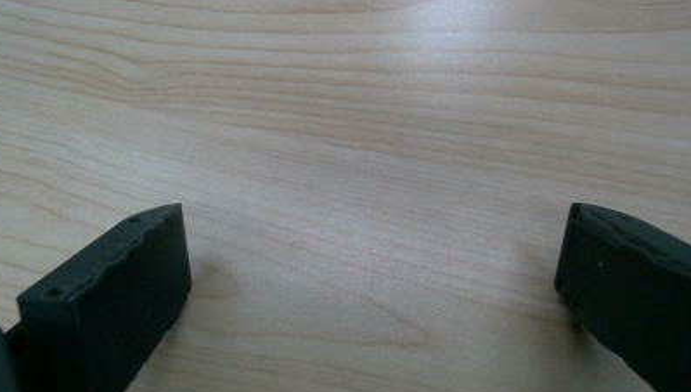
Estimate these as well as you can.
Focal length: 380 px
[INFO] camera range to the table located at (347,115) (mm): 121
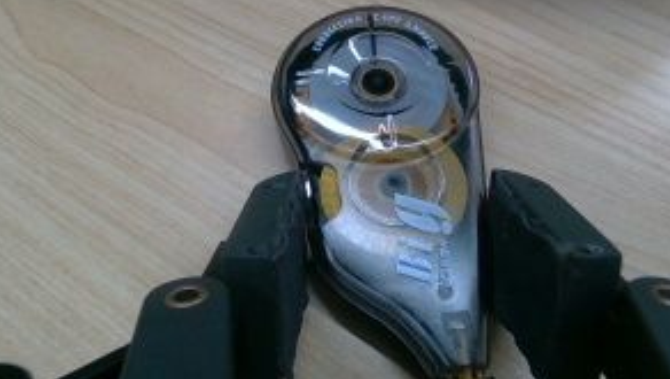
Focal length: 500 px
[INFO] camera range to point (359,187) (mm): 93
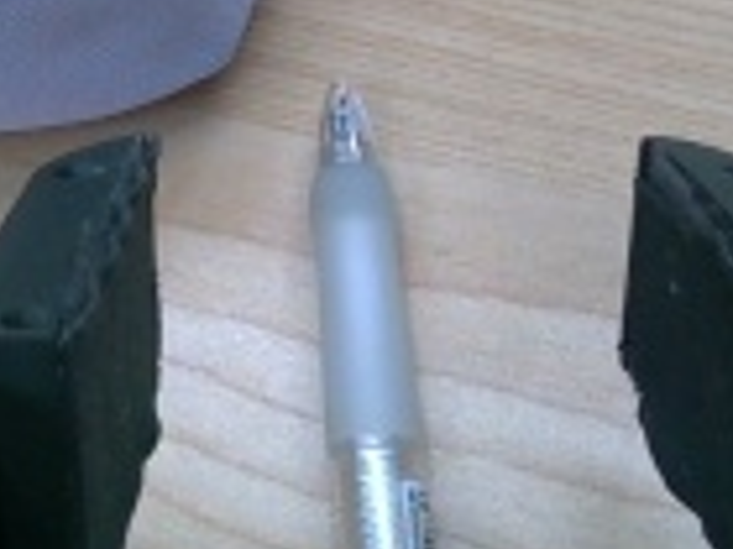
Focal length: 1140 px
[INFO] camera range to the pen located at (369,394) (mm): 147
